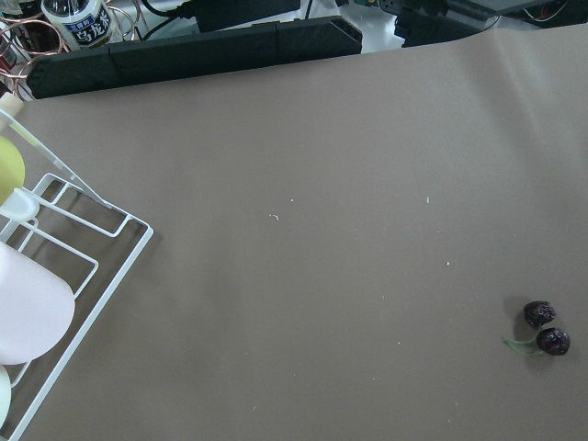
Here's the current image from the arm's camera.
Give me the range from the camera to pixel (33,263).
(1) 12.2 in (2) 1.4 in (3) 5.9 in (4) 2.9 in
(1)
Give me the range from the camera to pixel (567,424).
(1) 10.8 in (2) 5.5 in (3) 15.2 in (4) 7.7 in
(3)
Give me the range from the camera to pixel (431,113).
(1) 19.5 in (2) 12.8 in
(1)
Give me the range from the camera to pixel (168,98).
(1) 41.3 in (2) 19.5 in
(2)
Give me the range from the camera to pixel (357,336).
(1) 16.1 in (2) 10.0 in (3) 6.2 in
(1)
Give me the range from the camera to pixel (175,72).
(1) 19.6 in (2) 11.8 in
(1)
